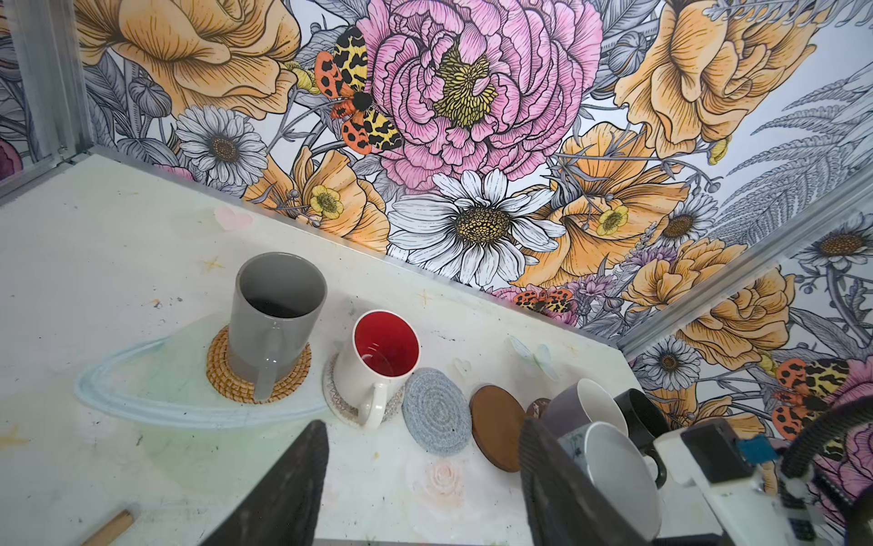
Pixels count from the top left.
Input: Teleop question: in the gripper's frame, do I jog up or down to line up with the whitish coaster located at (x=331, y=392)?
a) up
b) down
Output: b
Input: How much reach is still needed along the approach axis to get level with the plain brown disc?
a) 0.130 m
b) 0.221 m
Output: b
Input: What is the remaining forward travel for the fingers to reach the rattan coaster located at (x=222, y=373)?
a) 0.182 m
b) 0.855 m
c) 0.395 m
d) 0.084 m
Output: a
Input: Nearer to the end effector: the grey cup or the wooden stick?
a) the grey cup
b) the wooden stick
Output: a
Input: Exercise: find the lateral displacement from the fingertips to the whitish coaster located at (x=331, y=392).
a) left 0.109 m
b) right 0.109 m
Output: a
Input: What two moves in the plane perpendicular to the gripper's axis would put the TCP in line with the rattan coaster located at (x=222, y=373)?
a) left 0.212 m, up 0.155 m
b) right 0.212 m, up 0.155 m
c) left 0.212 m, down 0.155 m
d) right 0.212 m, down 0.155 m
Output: c
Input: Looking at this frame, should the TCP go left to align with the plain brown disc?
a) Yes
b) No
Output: b
